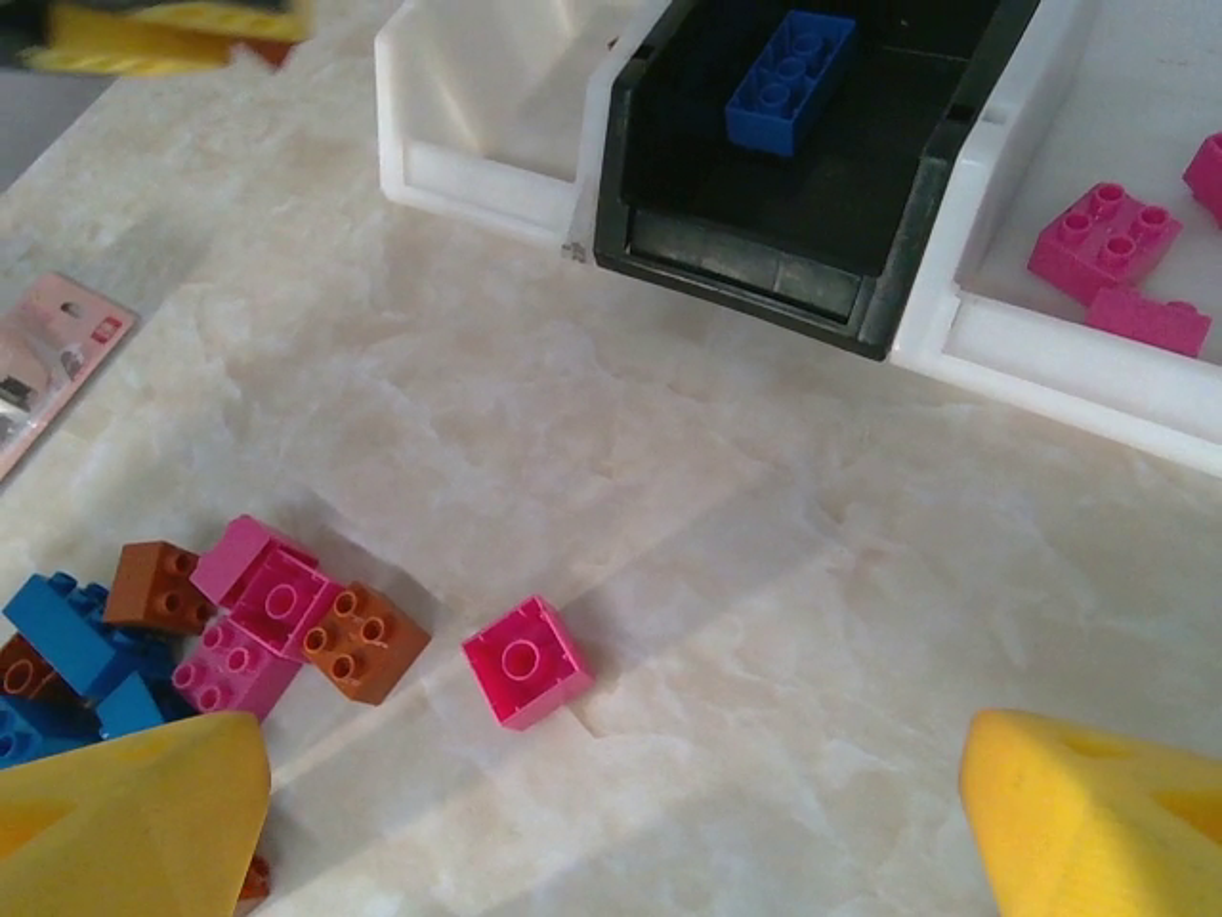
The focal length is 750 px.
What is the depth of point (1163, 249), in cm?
25.6
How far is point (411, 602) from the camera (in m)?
0.291
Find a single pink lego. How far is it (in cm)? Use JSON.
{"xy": [527, 661], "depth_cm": 24.9}
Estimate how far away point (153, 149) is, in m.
0.468
